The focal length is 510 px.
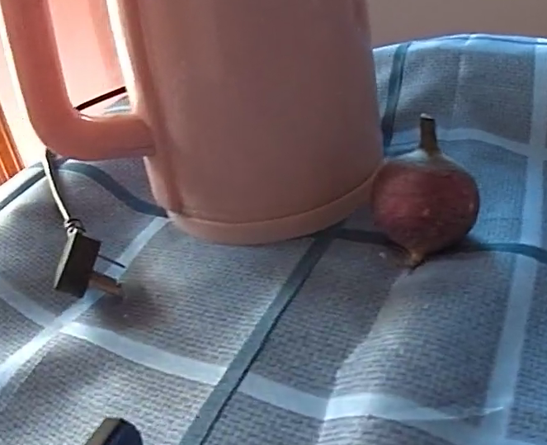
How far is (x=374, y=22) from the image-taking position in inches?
46.53

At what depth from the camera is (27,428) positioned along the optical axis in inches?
7.27

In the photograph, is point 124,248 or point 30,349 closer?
point 30,349

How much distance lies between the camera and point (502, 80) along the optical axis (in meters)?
0.31

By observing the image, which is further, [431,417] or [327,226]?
[327,226]

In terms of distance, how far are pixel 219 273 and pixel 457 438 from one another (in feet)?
0.47

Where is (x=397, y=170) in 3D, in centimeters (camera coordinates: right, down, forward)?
(5.6, -2.4, 22.4)

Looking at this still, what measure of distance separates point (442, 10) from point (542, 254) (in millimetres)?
1273

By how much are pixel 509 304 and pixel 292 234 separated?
0.12m

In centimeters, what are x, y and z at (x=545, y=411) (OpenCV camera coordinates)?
(9.6, 6.6, 15.1)

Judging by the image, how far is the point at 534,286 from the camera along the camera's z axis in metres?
0.20

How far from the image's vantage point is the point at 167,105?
239mm

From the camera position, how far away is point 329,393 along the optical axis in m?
0.18

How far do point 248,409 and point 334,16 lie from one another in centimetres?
18.6

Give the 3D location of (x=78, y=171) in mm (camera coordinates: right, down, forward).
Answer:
(-130, -36, 319)

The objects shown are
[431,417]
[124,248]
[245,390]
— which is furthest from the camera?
[124,248]

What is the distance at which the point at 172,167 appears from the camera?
0.26 meters

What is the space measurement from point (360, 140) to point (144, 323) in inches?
5.78

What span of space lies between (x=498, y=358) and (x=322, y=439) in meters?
0.07

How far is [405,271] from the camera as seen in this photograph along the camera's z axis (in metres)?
0.23

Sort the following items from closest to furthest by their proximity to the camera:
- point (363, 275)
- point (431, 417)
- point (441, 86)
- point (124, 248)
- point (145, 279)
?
point (431, 417), point (363, 275), point (145, 279), point (124, 248), point (441, 86)

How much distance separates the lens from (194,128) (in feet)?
0.79
